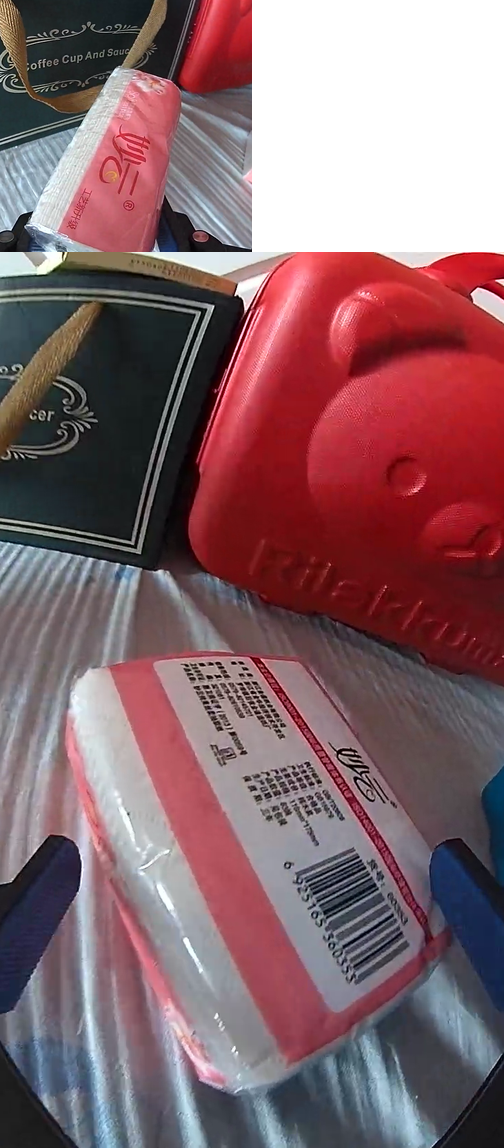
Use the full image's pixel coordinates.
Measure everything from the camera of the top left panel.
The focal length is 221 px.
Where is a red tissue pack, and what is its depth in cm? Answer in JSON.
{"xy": [126, 163], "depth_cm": 9.0}
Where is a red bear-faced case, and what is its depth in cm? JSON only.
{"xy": [233, 17], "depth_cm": 21.4}
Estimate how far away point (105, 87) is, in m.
0.130
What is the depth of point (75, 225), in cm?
7.1
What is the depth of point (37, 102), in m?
0.203
